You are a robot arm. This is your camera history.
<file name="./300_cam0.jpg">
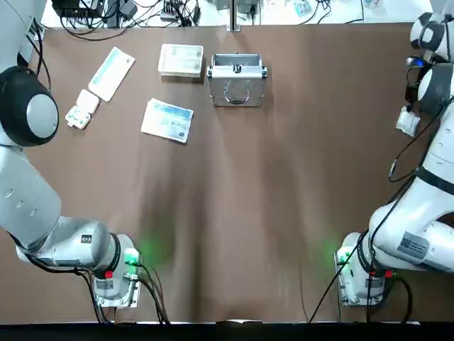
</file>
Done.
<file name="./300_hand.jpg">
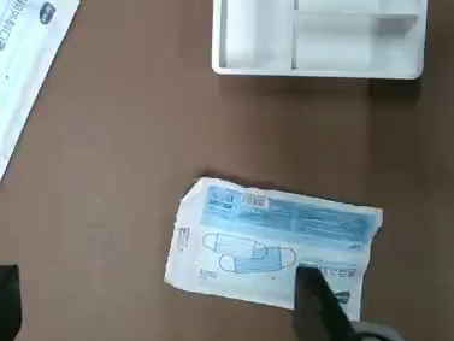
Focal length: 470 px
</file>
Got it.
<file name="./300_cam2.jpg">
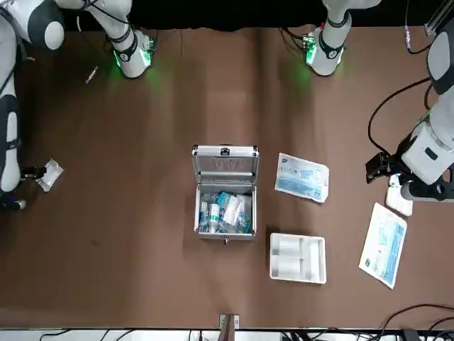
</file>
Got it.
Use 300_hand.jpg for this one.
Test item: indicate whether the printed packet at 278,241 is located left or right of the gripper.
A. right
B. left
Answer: A.
